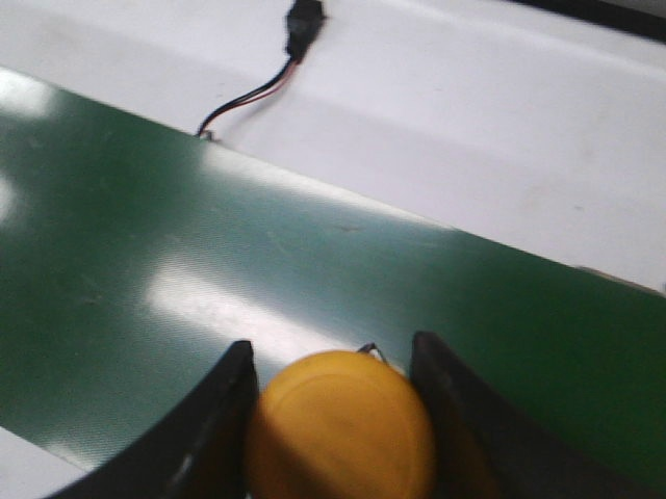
What depth would a depth sensor at the camera report for the spot at pixel (534, 38)?
(A) 14 cm
(B) 7 cm
(C) 32 cm
(C)
Identify whichever of the spot at pixel (634, 296) and the spot at pixel (375, 87) lies farther from the camera.
(A) the spot at pixel (375, 87)
(B) the spot at pixel (634, 296)
(A)
The spot at pixel (316, 426) closer than the spot at pixel (599, 387)?
(A) No
(B) Yes
(B)
